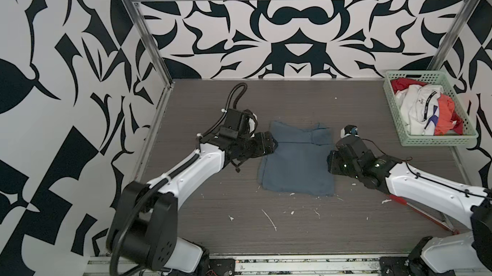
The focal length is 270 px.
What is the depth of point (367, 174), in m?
0.64
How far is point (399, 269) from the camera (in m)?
0.75
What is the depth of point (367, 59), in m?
1.21
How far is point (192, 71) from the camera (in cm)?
124.0
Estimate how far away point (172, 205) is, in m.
0.45
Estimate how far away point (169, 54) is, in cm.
117.3
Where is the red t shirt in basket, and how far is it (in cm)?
(449, 121), 99.9 cm
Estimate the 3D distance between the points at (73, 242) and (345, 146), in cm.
75.3
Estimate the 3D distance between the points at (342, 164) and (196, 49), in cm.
77.5
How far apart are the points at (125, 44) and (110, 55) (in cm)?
8.5
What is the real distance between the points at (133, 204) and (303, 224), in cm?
54.1
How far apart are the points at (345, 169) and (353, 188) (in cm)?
20.5
